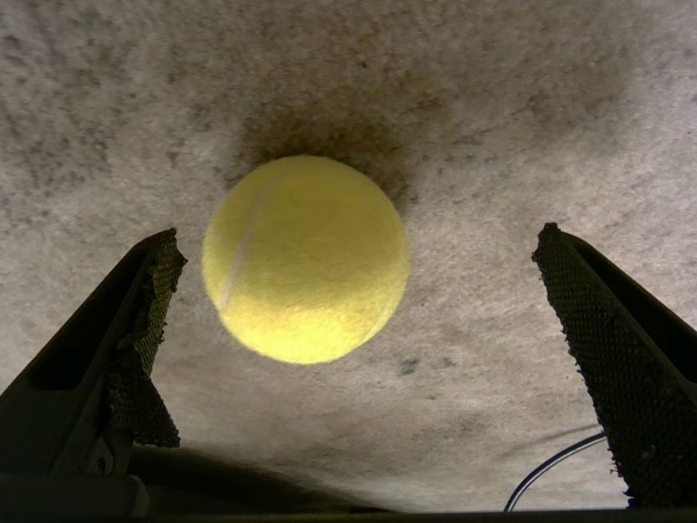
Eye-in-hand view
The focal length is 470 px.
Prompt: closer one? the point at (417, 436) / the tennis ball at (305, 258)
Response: the tennis ball at (305, 258)

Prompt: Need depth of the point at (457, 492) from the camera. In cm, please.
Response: ~53.3 centimeters

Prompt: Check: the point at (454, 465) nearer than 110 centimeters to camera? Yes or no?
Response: yes

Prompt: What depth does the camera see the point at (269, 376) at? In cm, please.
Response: ~30.1 centimeters

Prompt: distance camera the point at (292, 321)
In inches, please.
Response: ~5.3 inches

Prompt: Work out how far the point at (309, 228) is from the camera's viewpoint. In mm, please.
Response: ~128 millimeters

